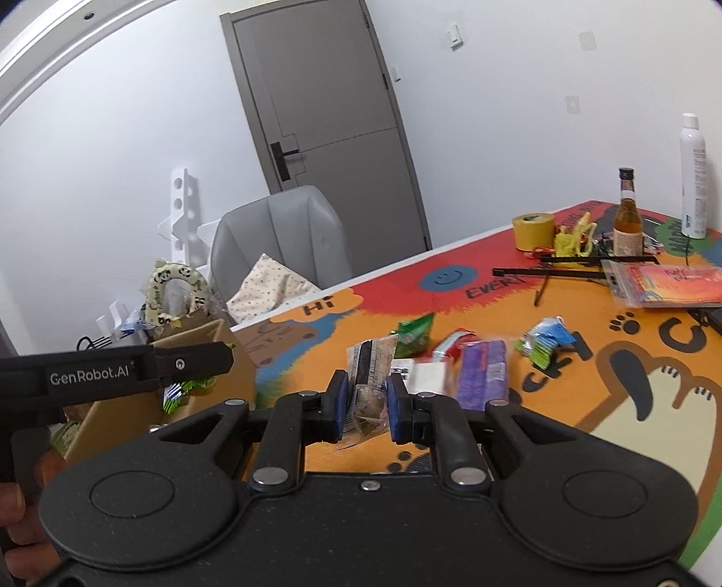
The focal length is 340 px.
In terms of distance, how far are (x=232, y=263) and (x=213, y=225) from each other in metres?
0.78

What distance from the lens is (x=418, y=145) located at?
1.78m

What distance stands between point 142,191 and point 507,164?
1.92 metres

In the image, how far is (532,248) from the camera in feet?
1.73

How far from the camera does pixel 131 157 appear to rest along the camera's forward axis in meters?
1.50

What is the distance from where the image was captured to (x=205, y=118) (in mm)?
1566

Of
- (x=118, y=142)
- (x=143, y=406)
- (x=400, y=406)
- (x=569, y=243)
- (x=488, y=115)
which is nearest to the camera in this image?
(x=400, y=406)

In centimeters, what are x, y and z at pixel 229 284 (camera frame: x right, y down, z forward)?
(-46.7, -4.4, 105.2)

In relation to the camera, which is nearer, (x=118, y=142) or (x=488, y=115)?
(x=488, y=115)

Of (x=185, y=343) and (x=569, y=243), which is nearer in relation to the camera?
(x=185, y=343)

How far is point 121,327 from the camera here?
5.483 ft

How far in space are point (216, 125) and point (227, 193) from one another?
1.360 ft

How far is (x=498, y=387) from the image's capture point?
0.850 feet

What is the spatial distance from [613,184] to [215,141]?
1.89m

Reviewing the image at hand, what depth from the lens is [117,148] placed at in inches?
56.86

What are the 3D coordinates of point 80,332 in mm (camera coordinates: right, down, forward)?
(-2043, 244, 1717)

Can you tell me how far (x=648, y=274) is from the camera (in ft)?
1.07
